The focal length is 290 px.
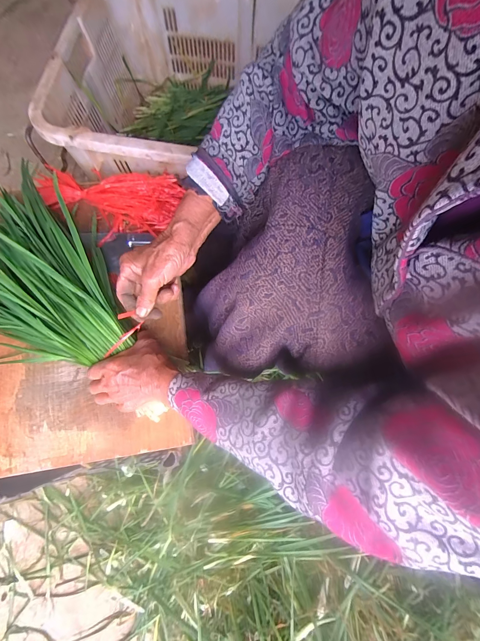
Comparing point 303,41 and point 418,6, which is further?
point 303,41

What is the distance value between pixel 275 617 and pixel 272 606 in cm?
1.4

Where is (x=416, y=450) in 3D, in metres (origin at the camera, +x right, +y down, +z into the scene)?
(0.113, 0.083, 0.182)

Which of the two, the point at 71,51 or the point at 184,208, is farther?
the point at 71,51

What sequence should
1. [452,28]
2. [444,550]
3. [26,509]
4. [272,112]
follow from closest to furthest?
1. [452,28]
2. [444,550]
3. [272,112]
4. [26,509]

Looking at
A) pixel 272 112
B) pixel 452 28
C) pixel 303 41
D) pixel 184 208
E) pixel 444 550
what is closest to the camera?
pixel 452 28

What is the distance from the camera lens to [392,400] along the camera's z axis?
0.787 feet

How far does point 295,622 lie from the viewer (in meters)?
0.438

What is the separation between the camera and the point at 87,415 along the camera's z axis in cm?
45.4

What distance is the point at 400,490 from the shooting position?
0.198 m

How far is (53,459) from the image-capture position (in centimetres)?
44.0

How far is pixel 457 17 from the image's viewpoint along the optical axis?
14.3 centimetres

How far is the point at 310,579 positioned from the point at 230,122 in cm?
67.4

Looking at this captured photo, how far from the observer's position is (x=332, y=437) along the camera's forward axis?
23.6 cm

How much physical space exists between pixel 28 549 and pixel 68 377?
1.697 feet

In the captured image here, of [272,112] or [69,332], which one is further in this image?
[69,332]

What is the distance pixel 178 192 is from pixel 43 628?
973 millimetres

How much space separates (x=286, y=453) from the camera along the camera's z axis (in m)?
0.270

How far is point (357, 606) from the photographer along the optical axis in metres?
0.434

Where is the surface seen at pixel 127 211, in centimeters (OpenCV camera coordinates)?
(-20.9, -20.3, 52.9)

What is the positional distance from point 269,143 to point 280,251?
0.483ft

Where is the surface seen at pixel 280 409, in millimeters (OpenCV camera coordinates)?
(40, 88, 281)

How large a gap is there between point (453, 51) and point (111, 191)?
1.724 feet
